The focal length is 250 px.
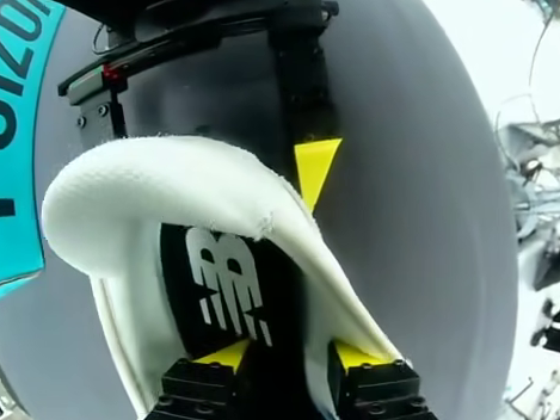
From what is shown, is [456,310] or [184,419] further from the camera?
[456,310]

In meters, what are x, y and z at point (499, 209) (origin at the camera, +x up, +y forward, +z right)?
(0.008, 0.148, 0.177)

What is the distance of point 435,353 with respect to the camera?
0.143 metres

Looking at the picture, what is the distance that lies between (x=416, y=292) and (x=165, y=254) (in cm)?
15.2

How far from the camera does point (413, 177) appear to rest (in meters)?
0.148

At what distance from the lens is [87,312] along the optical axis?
0.469 ft

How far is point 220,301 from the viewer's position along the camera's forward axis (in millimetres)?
103

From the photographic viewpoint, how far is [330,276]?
8.1 centimetres

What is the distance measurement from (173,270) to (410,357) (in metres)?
0.168

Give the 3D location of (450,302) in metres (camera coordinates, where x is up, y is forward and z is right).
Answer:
(-0.064, 0.145, 0.125)

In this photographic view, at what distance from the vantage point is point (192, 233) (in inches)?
3.97

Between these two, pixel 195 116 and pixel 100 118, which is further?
pixel 195 116

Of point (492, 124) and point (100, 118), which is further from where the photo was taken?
point (492, 124)

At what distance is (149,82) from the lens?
5.83 inches

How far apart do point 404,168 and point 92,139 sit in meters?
0.176

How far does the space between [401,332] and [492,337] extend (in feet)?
0.364

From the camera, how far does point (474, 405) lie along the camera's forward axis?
0.466 feet

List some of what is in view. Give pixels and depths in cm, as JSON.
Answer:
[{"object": "black insole", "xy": [228, 285], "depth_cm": 10.3}]
